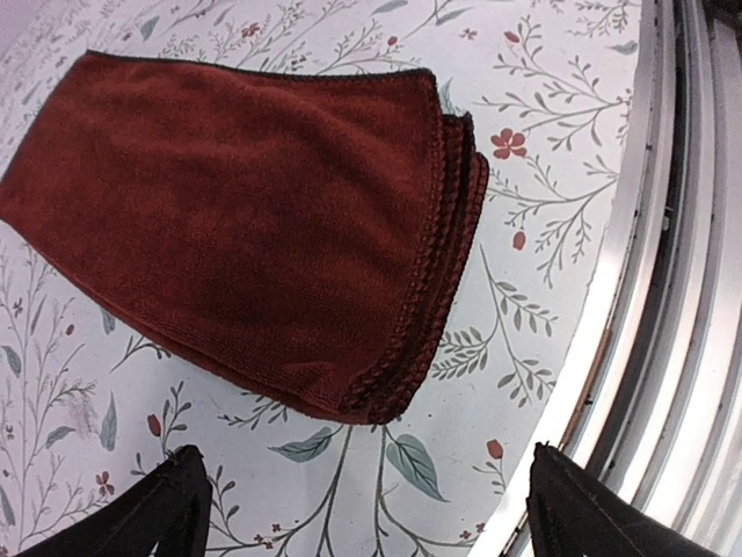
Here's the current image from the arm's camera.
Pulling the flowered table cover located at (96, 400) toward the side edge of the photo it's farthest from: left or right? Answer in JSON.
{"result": "right"}
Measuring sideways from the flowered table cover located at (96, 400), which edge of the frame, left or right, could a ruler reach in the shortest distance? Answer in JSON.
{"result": "left"}
